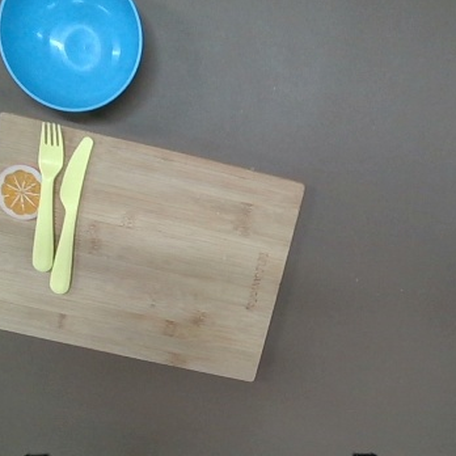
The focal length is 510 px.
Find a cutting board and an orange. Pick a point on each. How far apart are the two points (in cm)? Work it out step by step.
Cutting board: pixel (185, 235), depth ≈ 56.0 cm
Orange: pixel (19, 181), depth ≈ 54.0 cm
Offset across the image ≈ 18.5 cm
Depth offset = 56.0 − 54.0 = 2.0 cm
Straight-line distance = √(offset across the image² + depth offset²) = √(18.5² + 2.0²) = 18.6 cm
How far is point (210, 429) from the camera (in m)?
0.627
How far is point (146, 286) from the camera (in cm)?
57.2
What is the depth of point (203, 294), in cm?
57.6
